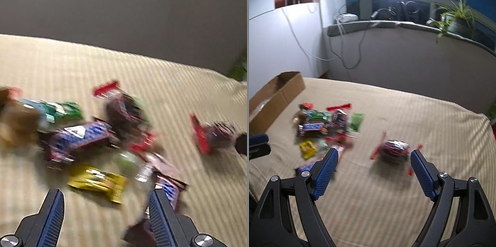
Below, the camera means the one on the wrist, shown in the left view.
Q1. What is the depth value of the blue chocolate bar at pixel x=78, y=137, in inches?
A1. 8 in

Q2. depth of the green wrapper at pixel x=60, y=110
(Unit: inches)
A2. 9 in

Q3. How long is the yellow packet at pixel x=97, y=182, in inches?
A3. 2 in

